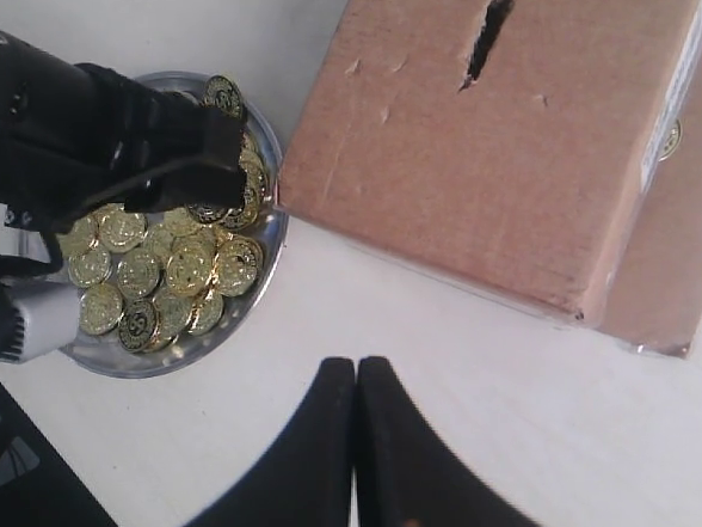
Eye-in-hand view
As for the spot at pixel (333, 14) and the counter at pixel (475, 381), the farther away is the spot at pixel (333, 14).
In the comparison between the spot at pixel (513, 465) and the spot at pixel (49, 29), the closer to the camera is the spot at pixel (513, 465).
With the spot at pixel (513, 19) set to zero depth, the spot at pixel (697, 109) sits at 2.8 inches.
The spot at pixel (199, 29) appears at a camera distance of 16.7 inches.
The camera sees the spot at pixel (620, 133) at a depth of 8.4 inches.
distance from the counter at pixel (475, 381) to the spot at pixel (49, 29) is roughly 16.8 inches
